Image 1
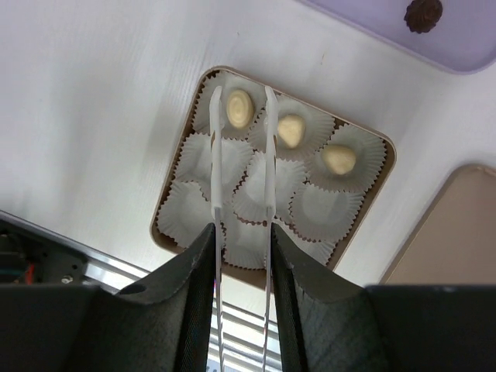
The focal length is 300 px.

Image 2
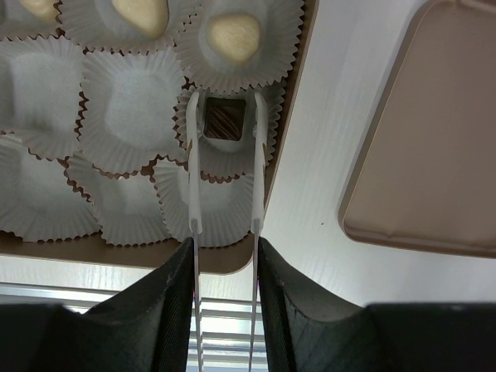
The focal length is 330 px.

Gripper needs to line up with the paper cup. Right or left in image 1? right
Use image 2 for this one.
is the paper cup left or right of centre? left
